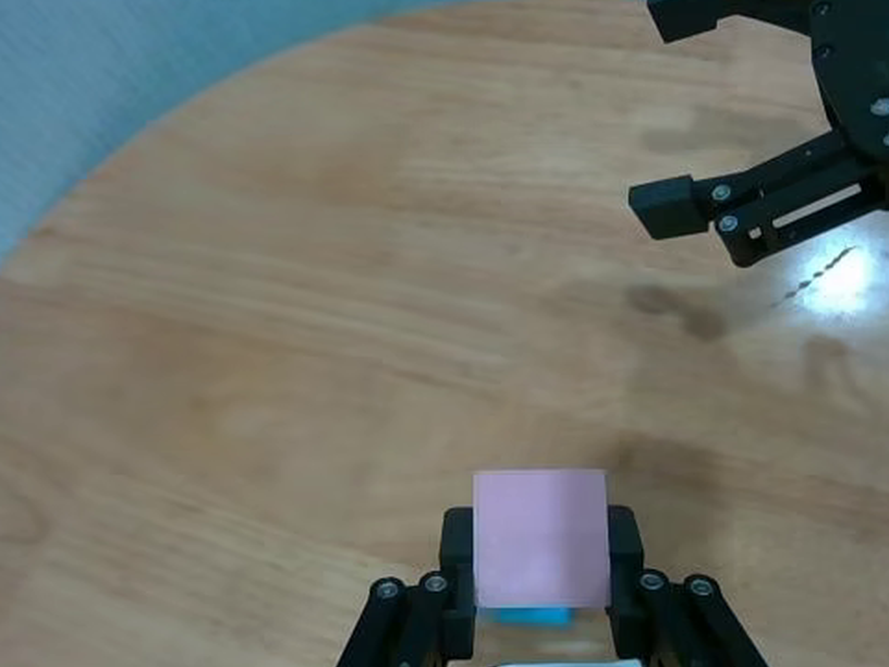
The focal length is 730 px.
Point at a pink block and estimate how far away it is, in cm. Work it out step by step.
Pixel: (540, 529)
Edges: (541, 470), (541, 606)
Span in pixels = 606 - 470 = 136 px
Actual span ~ 3.0 cm
Depth = focal length * actual span / span in pixels = 730 * 3.0 / 136 = 16.1 cm
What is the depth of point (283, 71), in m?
0.407
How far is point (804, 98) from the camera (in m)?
0.346
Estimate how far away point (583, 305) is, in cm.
32.3
